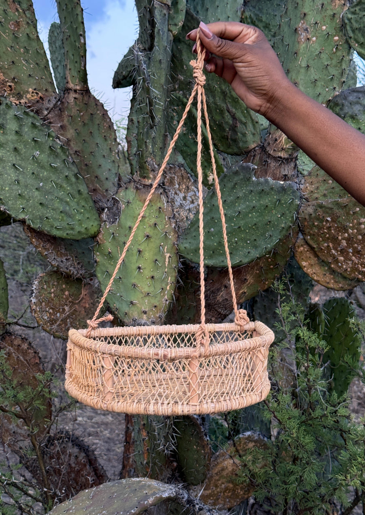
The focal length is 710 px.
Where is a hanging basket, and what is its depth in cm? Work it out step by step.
Location: (173, 348)
Edges: (157, 413), (198, 39)
Apparent span = sqrt((198 - 157)^2 + (413 - 39)^2) = 376 px
Real span ≈ 56.6 cm
Distance from the camera = focal length * real span / apparent span = 710 * 56.6 / 376 = 106.9 cm
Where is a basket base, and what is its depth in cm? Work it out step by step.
Location: (170, 406)
Edges: (72, 396), (267, 394)
Apparent span = sqrt((267 - 72)^2 + (396 - 394)^2) = 195 px
Real span ≈ 27.5 cm
Distance from the camera = focal length * real span / apparent span = 710 * 27.5 / 195 = 100.1 cm
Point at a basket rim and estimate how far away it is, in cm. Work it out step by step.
Location: (177, 352)
Edges: (68, 344), (273, 339)
Apparent span = sqrt((273 - 68)^2 + (344 - 339)^2) = 205 px
Real span ≈ 30.0 cm
Distance from the camera = focal length * real span / apparent span = 710 * 30.0 / 205 = 103.9 cm
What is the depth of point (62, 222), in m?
1.452
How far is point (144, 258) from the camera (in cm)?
139.4
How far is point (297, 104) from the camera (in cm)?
96.1
